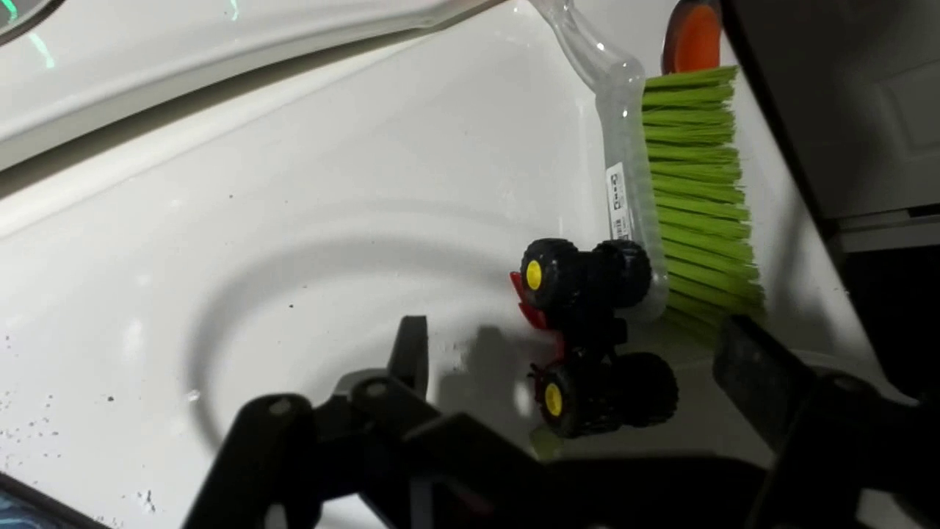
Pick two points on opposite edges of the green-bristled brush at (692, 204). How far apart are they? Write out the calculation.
Real span ~ 4.2 cm
Edges: (656, 209), (745, 199)
Span in the image = sqrt((745 - 656)**2 + (209 - 199)**2) = 90 px
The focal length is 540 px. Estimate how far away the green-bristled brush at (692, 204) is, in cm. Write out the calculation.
Depth = focal length * real span / span in the image = 540 * 4.2 / 90 = 25.2 cm
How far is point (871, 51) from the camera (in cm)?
110.0
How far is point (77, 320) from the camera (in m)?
0.183
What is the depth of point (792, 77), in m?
1.261
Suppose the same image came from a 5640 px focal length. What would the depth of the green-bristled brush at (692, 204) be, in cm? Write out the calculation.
Depth = focal length * real span / span in the image = 5640 * 4.2 / 90 = 263.2 cm
